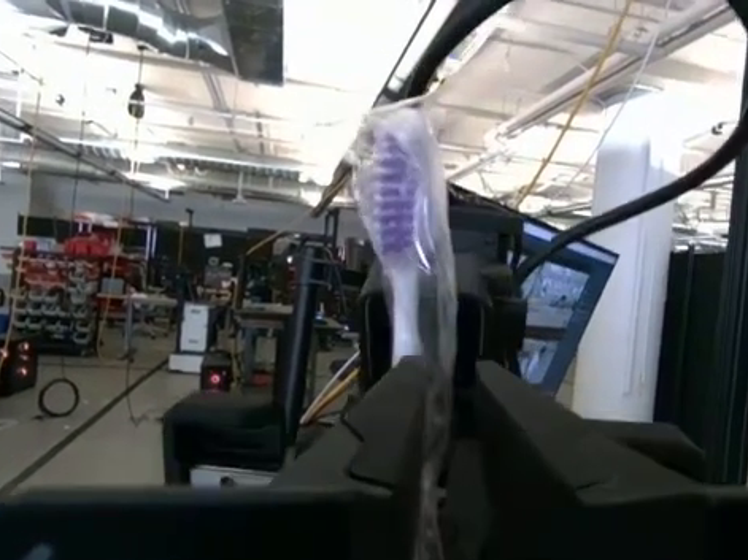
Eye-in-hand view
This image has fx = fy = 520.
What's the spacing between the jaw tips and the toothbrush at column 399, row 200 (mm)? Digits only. 39
